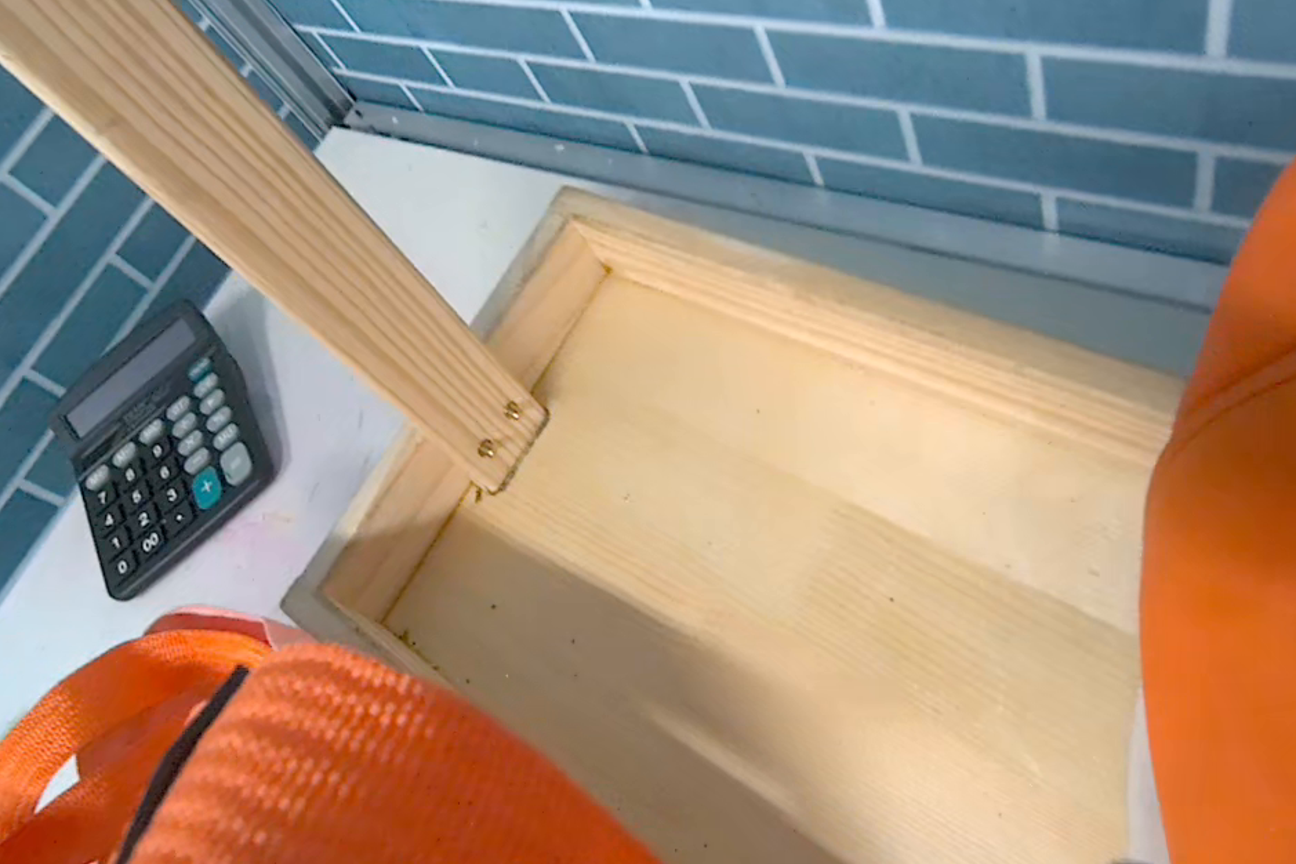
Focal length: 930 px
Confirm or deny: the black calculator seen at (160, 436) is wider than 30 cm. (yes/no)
no

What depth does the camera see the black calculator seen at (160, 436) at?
The black calculator seen at (160, 436) is at a depth of 563 mm.

